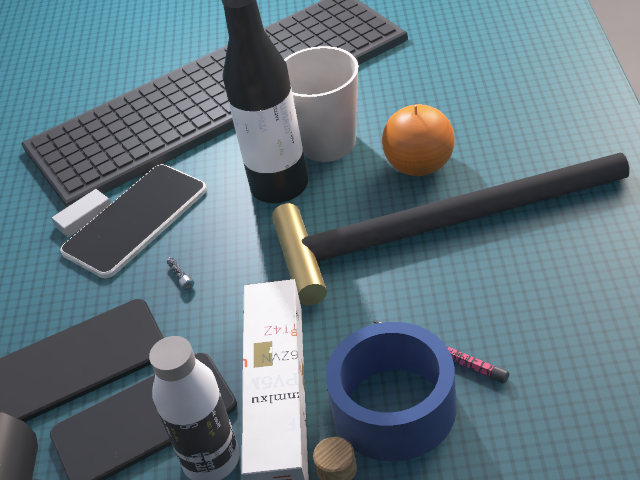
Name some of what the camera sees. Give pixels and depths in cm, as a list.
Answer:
- bolt (180, 274): 91.2 cm

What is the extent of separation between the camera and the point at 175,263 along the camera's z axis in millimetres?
923

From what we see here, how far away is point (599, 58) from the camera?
1074mm

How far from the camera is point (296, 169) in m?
0.96

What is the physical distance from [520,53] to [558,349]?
1.374 feet

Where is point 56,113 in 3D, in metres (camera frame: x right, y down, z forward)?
(-0.304, -0.146, 1.137)

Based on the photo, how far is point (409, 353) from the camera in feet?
2.60

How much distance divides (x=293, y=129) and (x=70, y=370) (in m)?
0.30

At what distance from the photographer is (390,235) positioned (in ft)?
2.96

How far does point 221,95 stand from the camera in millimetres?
1090

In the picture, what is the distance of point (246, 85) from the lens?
880 millimetres

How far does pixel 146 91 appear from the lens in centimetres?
111.5

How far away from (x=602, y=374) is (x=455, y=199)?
0.22m

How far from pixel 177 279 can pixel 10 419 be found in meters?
0.27

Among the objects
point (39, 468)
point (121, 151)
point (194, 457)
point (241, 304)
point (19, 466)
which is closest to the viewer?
point (19, 466)

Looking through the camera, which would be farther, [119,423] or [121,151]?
[121,151]

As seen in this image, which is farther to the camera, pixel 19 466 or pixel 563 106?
pixel 563 106

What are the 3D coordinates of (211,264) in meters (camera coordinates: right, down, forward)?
(-0.102, 0.023, 0.929)
